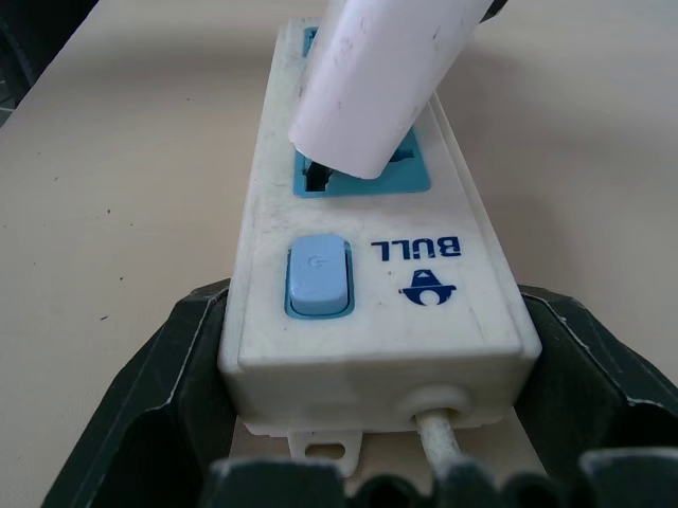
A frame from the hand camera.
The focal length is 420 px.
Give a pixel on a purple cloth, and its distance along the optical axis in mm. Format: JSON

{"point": null, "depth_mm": null}

Point to the switch, then give the depth in mm. Format: JSON

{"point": [318, 274], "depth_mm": 76}

